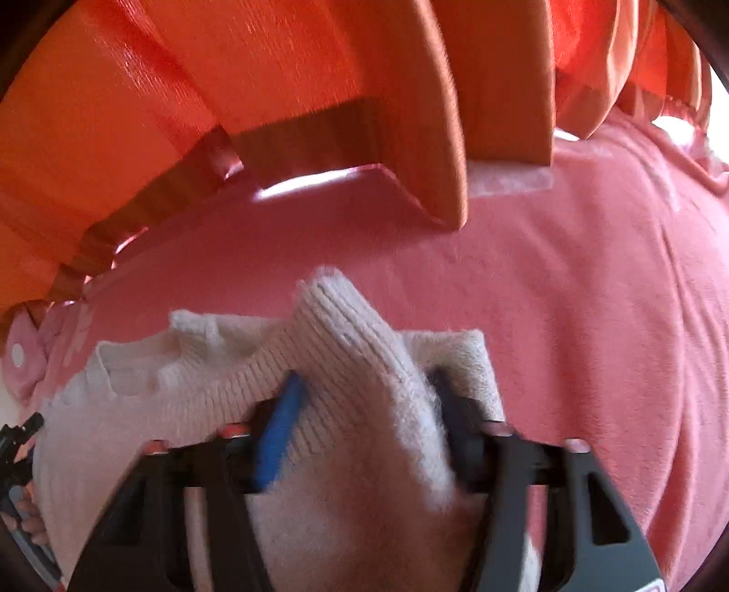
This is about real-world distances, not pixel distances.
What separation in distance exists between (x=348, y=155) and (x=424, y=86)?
135 mm

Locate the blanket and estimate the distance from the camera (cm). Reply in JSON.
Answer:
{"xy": [592, 296], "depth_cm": 11.9}

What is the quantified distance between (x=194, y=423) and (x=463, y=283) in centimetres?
16.5

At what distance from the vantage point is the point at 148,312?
0.202 metres

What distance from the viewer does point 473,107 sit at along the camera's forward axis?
16.2 centimetres

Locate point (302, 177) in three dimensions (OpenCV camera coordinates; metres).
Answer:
(-0.060, -0.123, 0.257)

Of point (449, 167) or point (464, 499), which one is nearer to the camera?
point (464, 499)

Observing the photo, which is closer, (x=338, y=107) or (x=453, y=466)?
(x=453, y=466)

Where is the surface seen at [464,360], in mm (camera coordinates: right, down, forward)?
(42, 25, 111)

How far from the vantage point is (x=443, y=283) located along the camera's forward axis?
0.492 ft

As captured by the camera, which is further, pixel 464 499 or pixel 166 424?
pixel 166 424

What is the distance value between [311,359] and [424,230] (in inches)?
4.35

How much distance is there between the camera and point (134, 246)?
301mm

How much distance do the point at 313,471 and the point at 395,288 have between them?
102 millimetres

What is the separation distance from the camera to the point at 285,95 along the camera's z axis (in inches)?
7.08

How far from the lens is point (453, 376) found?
10.9 centimetres

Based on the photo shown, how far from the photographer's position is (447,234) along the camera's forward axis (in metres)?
0.170

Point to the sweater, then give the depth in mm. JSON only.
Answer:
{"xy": [346, 346], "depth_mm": 113}

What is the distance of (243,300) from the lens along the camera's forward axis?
177 mm
